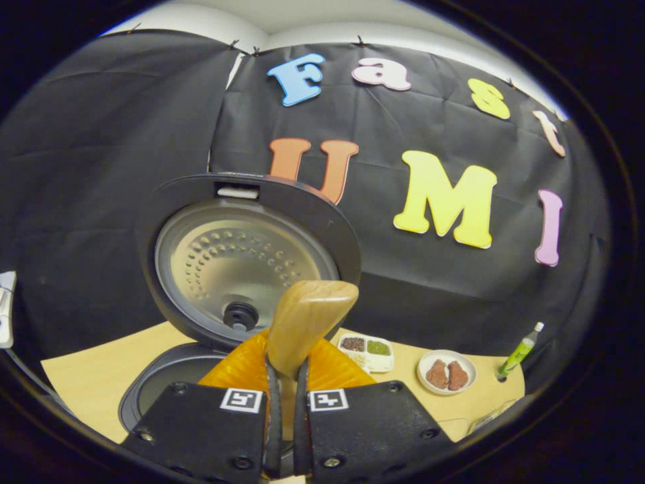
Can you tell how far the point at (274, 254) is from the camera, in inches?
7.3
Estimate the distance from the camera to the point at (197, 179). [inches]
5.4
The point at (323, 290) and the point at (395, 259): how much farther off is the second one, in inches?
23.3
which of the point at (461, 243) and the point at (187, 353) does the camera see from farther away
point at (461, 243)
